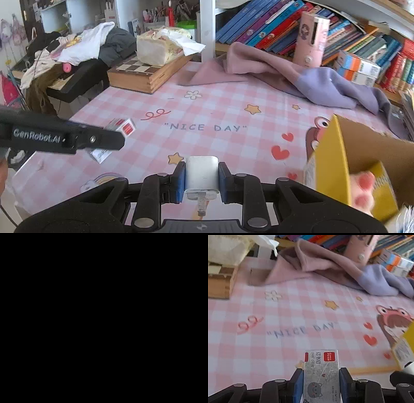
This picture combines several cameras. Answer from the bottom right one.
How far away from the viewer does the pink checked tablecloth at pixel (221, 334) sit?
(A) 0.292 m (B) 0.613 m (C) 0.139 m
(A) 0.292 m
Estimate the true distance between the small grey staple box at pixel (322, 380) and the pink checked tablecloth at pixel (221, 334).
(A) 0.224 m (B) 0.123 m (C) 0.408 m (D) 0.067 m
(A) 0.224 m
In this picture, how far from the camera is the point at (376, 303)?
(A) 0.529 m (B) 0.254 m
(A) 0.529 m
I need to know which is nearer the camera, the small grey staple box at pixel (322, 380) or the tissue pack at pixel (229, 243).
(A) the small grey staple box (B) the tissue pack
(A) the small grey staple box
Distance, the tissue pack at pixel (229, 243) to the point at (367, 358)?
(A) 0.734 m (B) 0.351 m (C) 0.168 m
(B) 0.351 m
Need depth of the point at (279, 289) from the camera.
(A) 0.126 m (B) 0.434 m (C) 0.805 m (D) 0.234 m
(B) 0.434 m
